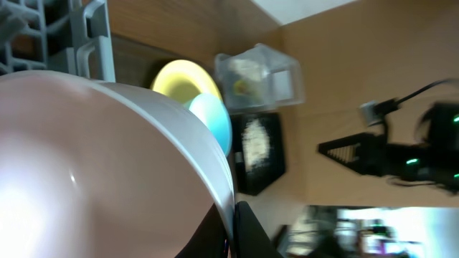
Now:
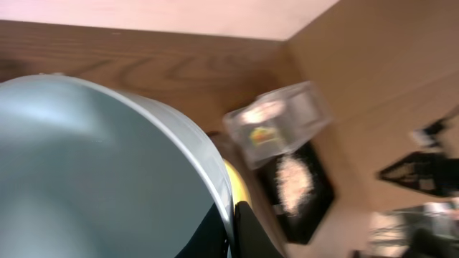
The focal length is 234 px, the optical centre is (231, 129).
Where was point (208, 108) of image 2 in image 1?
[205, 40]
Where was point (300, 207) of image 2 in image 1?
[254, 167]
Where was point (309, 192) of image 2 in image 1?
[264, 159]
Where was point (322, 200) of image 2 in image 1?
[272, 171]
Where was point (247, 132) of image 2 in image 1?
[231, 79]
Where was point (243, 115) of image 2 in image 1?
[232, 62]
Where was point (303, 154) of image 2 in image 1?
[267, 126]
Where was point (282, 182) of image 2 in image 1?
[246, 139]
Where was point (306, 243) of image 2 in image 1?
[253, 194]
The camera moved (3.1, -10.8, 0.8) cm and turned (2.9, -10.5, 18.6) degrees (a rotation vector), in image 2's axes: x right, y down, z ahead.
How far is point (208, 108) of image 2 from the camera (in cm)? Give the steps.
Same point in image 1: (205, 40)
Lens distortion: small
Corrected for the turn = (205, 40) rotated by (-2.9, 10.5, -18.6) degrees = (223, 60)
Disparity in y = 60 - 108 = -48 px
Pixels from centre = 60 - 129 = -69 px
Depth = (focal length * move down - pixels from centre * move ahead) / disparity = (234 * (-10.8) - (-69) * 0.8) / (-48) = (-2527.2 - (-55.2)) / (-48) = -2472 / (-48) = 51.5 cm
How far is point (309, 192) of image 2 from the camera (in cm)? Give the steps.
Same point in image 1: (264, 159)
Lens distortion: small
Corrected for the turn = (264, 159) rotated by (-2.9, 10.5, -18.6) degrees = (319, 153)
Disparity in y = 153 - 192 = -39 px
Pixels from centre = 153 - 129 = 24 px
Depth = (focal length * move down - pixels from centre * move ahead) / disparity = (234 * (-10.8) - 24 * 0.8) / (-39) = (-2527.2 - 19.2) / (-39) = -2546.4 / (-39) = 65.3 cm
